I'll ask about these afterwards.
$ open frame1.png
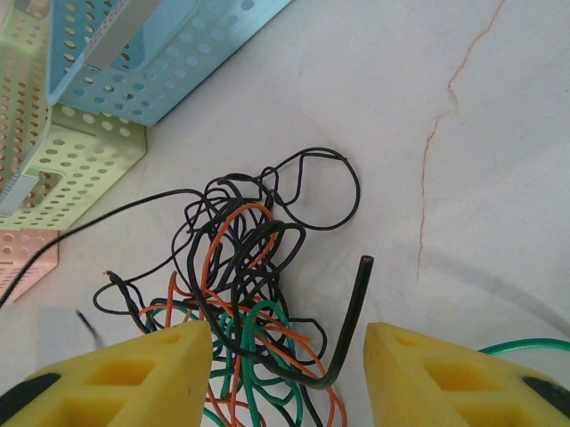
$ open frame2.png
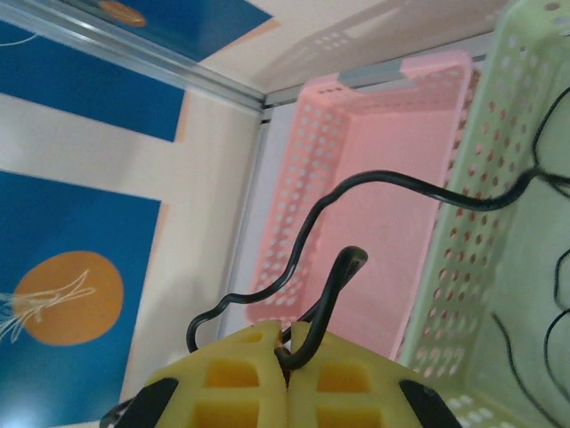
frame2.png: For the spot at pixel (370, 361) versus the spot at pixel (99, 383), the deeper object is the spot at pixel (99, 383).
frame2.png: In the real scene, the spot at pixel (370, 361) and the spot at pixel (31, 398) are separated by 70.9 cm, point to point.
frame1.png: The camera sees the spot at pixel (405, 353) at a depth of 7.3 cm.
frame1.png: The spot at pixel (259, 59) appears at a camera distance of 23.8 cm.
